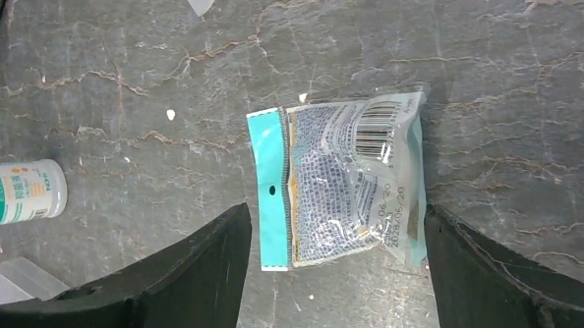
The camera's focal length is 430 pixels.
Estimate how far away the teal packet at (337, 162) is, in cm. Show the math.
Physical span ≈ 6.6 cm
Endpoints: (336, 103), (340, 257)
Span in the image = sqrt((340 - 336)^2 + (257 - 103)^2) = 154 px
Depth = focal length * physical span / span in the image = 430 * 6.6 / 154 = 18.4 cm
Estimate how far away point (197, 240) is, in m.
0.107
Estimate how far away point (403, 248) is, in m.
0.168
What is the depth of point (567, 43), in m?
0.142
